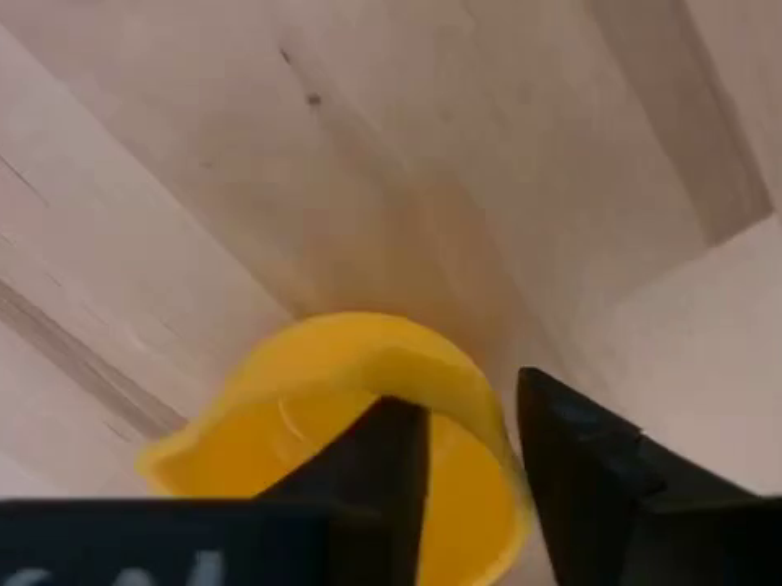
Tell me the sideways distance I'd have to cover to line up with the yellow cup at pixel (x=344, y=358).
Close to 2.6 centimeters left.
